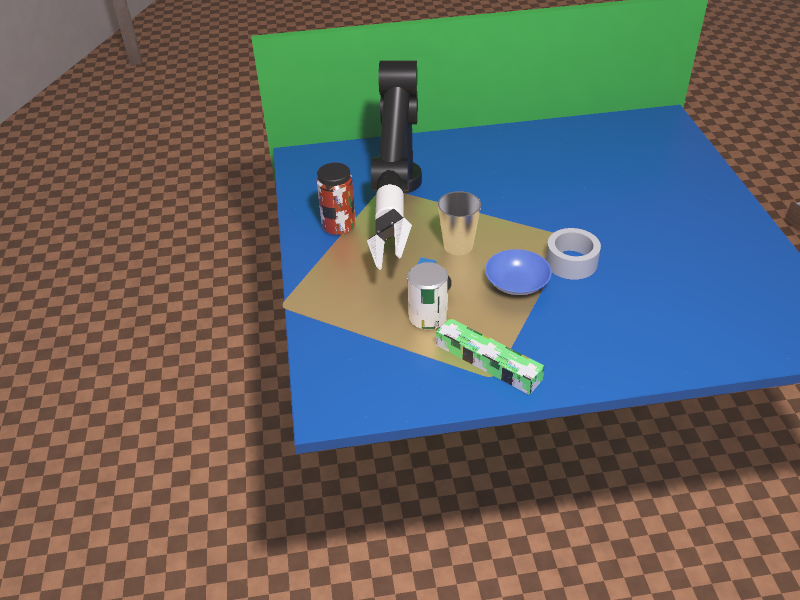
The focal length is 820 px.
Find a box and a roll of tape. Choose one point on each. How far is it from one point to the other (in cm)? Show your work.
Box: at (490, 356), depth ≈ 143.8 cm
Roll of tape: at (576, 244), depth ≈ 168.7 cm
Offset in the image plane ≈ 29.5 cm
Depth offset = 168.7 - 143.8 = 24.9 cm
Total distance = sqrt(offset in the image plane^2 + depth offset^2) = sqrt(29.5^2 + 24.9^2) = 38.6 cm
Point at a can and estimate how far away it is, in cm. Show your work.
Position in the image: (428, 295)
Edge pixels: (428, 262), (428, 329)
Size in the image = 329 - 262 = 67 px
Real size ≈ 12.6 cm
Distance from the camera = focal length * real size / size in the image = 820 * 12.6 / 67 = 154.2 cm
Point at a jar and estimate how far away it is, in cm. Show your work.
Position in the image: (336, 198)
Edge pixels: (333, 163), (339, 234)
Size in the image = sqrt((339 - 333)^2 + (234 - 163)^2) = 71 px
Real size ≈ 15.3 cm
Distance from the camera = focal length * real size / size in the image = 820 * 15.3 / 71 = 176.7 cm
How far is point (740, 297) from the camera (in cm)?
158.5
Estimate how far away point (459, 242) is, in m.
1.672
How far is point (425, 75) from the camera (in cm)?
195.9
